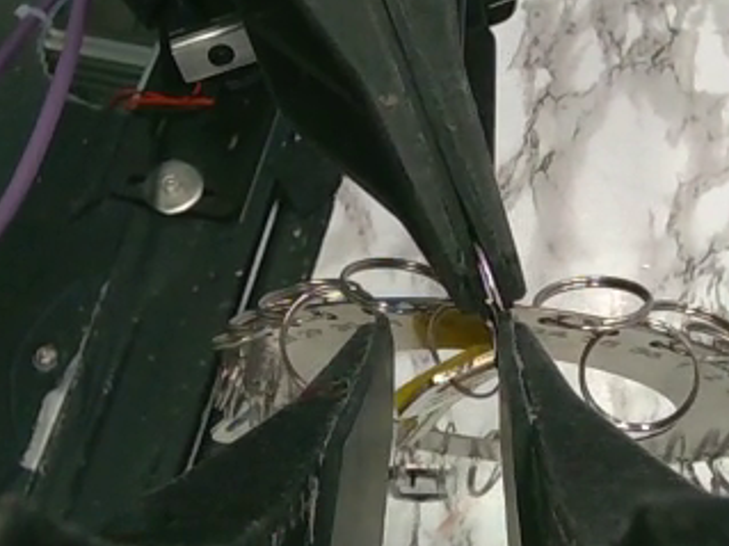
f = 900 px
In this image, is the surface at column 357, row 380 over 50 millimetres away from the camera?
Yep
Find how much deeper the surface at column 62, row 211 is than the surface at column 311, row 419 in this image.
365 millimetres
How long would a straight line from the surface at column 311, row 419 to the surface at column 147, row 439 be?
340 millimetres
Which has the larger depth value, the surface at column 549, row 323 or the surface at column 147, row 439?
The surface at column 147, row 439
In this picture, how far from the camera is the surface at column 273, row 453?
95 millimetres
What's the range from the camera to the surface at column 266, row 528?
73 millimetres
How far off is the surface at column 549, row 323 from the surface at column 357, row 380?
54 millimetres
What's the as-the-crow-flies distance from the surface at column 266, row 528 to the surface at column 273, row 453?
22 millimetres
